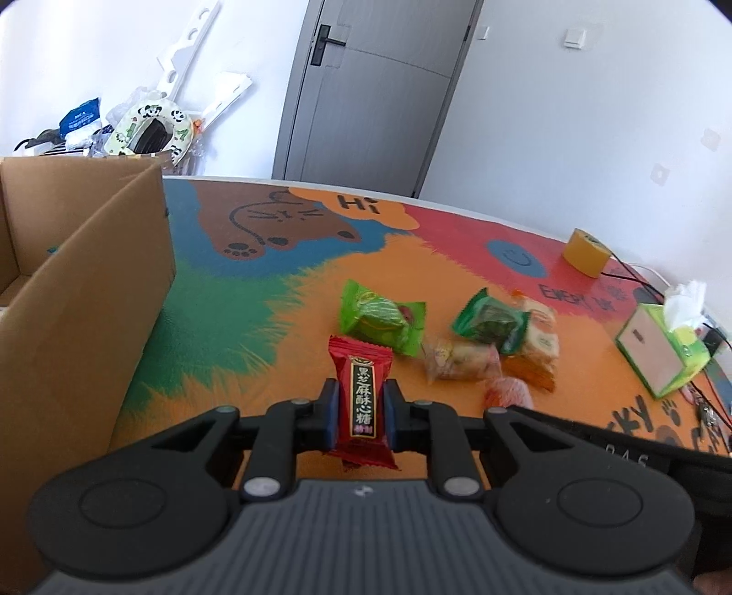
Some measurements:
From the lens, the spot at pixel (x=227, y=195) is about 35 cm away.
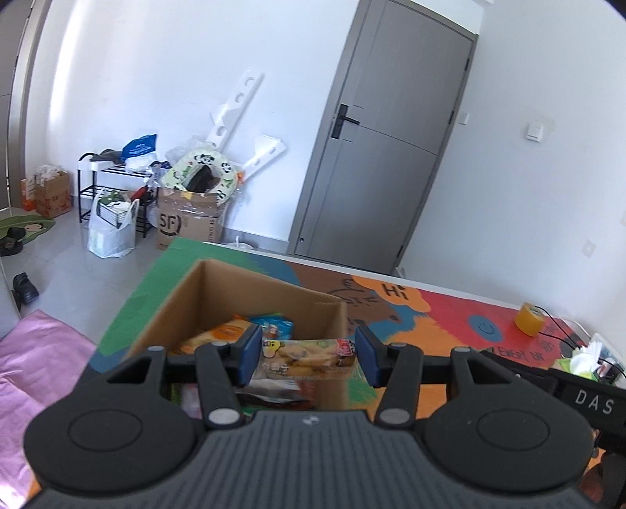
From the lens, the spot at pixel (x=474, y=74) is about 142 cm away.
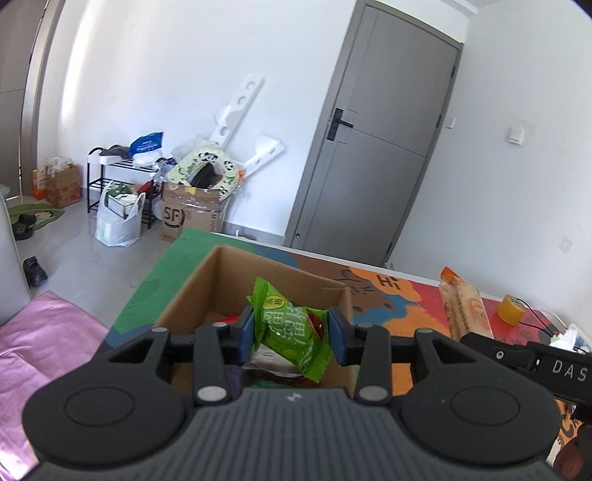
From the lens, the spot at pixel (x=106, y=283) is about 124 cm away.
